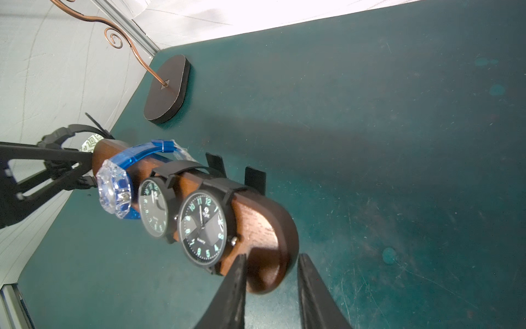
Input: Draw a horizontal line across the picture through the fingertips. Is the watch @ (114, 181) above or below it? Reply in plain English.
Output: In the picture, the watch @ (114, 181) is above the fingertips.
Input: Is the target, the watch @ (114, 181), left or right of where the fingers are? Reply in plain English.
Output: That's left.
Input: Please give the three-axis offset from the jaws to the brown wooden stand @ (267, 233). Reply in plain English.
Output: Go 0.1 cm to the left, 1.4 cm up and 0.6 cm forward.
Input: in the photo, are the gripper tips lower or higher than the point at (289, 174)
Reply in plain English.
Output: The gripper tips are lower in the photo.
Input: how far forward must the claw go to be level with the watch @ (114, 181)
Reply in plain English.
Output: Around 5.8 cm forward.
